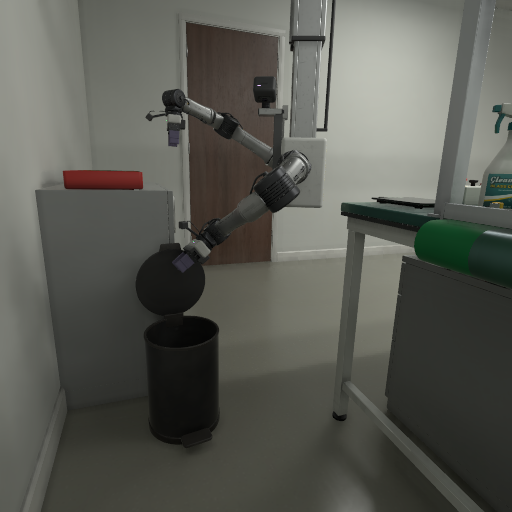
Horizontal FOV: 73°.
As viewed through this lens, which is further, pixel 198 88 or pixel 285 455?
pixel 198 88

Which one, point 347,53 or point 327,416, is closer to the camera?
point 327,416

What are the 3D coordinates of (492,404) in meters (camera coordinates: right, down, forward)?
(0.631, 0.396, 0.912)

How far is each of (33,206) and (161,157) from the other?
1.919 m

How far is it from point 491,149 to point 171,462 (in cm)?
464.9

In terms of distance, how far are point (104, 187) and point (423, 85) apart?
3.582m

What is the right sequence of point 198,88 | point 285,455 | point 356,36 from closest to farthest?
point 285,455 → point 198,88 → point 356,36

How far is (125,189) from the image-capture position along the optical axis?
1.195m

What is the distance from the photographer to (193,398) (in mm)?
1089

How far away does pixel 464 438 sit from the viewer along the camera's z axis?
0.999 m

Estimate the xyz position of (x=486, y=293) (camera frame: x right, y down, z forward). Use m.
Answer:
(0.613, 0.100, 0.909)

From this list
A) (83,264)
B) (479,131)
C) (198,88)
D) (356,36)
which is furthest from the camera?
(479,131)

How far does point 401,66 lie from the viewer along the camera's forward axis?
3381 mm

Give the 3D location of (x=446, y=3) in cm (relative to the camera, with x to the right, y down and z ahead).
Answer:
(188.6, -249.9, 338.4)

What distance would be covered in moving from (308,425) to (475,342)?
617 millimetres

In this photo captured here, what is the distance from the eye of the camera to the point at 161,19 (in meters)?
2.612

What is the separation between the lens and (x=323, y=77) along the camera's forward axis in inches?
123.74

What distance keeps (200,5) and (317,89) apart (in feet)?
6.419

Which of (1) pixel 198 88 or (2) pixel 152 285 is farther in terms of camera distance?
(1) pixel 198 88

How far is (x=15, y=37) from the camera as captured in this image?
97.4 centimetres

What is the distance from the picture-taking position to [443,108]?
12.020 feet

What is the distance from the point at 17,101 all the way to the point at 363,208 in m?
1.029

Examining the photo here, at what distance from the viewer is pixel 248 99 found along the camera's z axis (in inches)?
116.85
